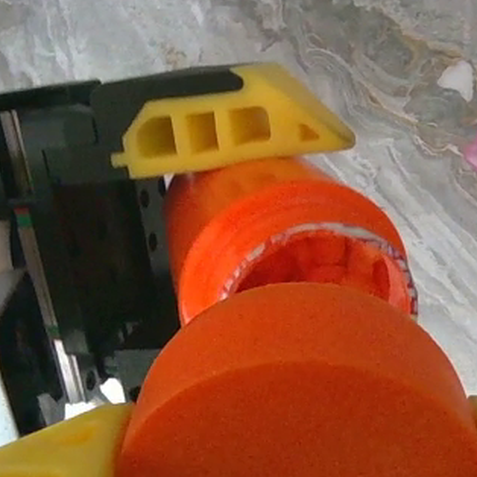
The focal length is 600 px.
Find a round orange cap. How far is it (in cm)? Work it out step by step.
Pixel: (301, 438)
Edges: (128, 429), (476, 429)
Apparent size = 476 - 128 = 348 px
Physical size ~ 4.2 cm
Distance = focal length * physical size / apparent size = 600 * 4.2 / 348 = 7.2 cm
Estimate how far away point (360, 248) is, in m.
0.13
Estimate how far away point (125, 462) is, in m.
0.07
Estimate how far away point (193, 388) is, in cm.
6.8
